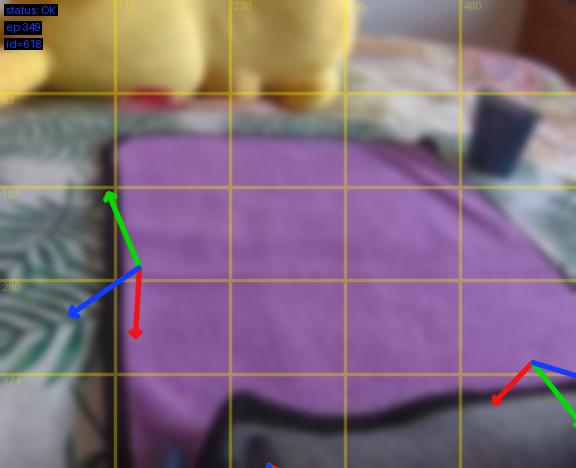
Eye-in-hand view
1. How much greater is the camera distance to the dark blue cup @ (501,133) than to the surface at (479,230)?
around 96 millimetres
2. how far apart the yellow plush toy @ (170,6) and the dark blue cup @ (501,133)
around 335 millimetres
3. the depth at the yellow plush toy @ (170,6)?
around 501 millimetres
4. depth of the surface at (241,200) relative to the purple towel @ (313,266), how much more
around 49 millimetres
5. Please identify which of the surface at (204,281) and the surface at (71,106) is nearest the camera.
the surface at (204,281)
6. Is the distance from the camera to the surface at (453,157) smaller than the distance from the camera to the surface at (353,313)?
no
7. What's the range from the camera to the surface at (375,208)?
around 349 millimetres
